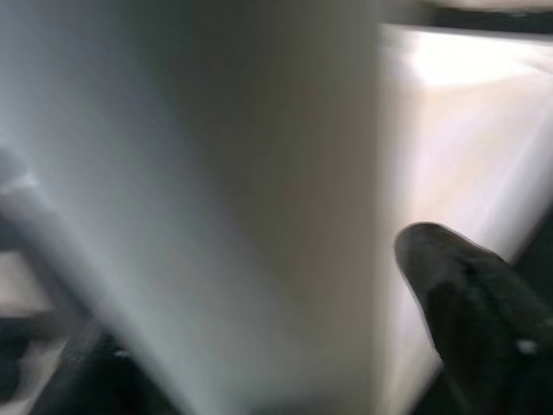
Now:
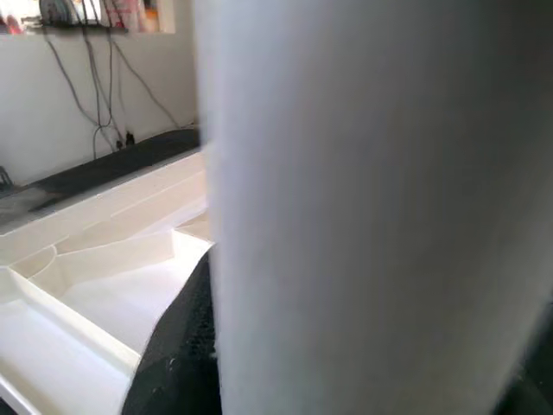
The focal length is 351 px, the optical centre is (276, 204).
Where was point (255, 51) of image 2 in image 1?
out of view
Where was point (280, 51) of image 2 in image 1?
out of view
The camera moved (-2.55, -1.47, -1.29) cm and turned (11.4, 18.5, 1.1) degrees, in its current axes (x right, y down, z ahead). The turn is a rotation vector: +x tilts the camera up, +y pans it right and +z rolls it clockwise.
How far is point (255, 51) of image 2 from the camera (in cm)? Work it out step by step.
Match in image 1: out of view, so can't triangulate
Estimated depth ≈ 3.9 cm
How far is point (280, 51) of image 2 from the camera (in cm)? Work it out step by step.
Match in image 1: out of view, so can't triangulate
Estimated depth ≈ 3.7 cm
